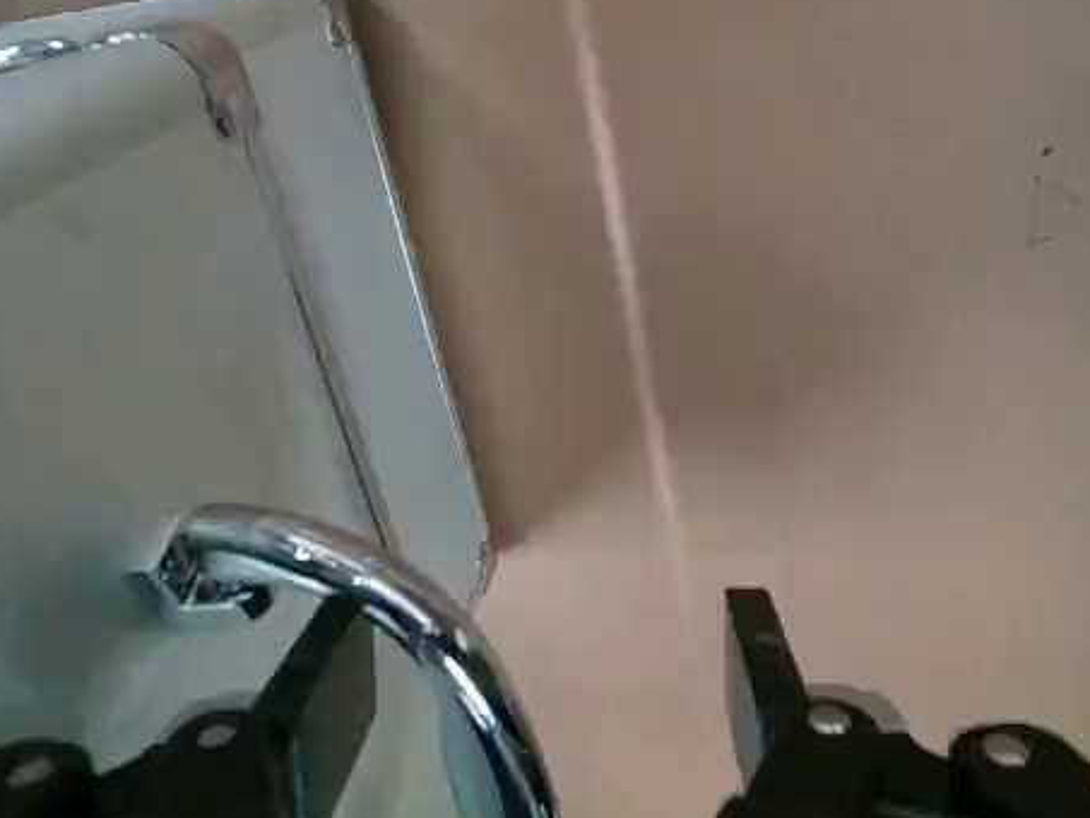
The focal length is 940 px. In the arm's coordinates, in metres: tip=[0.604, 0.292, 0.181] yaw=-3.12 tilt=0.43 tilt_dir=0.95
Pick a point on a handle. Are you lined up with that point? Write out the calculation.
Handle: at (374, 605)
Spot straight below the gripper: (718, 233)
Error right in the image ≈ -0.023 m
Error up in the image ≈ 0.013 m, after correcting for the viewing angle (in raw pixels, the point is below the landing spot)
Image right, in the arm's axes = (cos(yaw), sin(yaw)) = (cos(-3.12), sin(-3.12)) = (-1.000, -0.022)
Image up, in the arm's axes = (-sin(yaw), cos(yaw)) = (0.022, -1.000)
Move = error right × image right + error up × image up = -0.023 × (-1.000, -0.022) + 0.013 × (0.022, -1.000) = (0.023, -0.012) m
New position = tip + move = (0.604, 0.292) + (0.023, -0.012) = (0.627, 0.280) m
Distance to move = √(0.023² + (-0.012)²) = 0.026 m
Lined up (within 0.02 m)? 0.026 ≥ 0.02, so no
